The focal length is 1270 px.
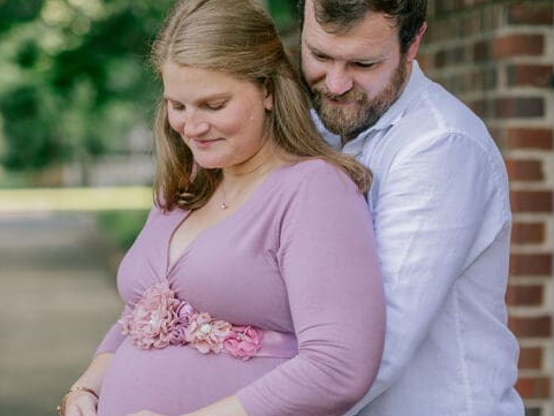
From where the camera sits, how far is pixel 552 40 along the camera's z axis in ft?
12.4

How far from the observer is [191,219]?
2.28m

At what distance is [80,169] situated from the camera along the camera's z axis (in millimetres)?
43294

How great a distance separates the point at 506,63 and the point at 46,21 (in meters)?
10.8

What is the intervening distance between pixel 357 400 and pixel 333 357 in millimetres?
99

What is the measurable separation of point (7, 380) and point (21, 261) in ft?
27.4

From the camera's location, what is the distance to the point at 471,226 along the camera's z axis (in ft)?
6.98

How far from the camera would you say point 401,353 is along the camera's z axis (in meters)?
2.08

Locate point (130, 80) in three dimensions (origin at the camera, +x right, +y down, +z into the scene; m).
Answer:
(-2.76, -2.41, 24.38)

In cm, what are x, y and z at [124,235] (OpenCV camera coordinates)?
(-204, 38, 1721)

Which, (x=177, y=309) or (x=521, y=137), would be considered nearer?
(x=177, y=309)

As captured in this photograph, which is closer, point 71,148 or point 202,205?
point 202,205

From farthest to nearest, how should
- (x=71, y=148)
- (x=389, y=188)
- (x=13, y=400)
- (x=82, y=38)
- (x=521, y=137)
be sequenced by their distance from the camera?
(x=71, y=148), (x=82, y=38), (x=13, y=400), (x=521, y=137), (x=389, y=188)

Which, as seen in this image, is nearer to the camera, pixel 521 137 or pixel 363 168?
pixel 363 168

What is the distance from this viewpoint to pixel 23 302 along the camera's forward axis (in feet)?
41.8

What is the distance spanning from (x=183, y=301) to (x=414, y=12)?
0.64 meters

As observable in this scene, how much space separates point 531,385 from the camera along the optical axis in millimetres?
3808

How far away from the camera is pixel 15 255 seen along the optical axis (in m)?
17.8

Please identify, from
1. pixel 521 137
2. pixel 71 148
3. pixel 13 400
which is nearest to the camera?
pixel 521 137

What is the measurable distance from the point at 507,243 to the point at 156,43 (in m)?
0.73

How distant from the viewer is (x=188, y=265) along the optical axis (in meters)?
2.15

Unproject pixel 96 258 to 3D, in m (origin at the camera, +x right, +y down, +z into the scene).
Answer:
(-2.40, 0.68, 17.04)

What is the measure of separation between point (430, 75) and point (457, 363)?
7.62ft
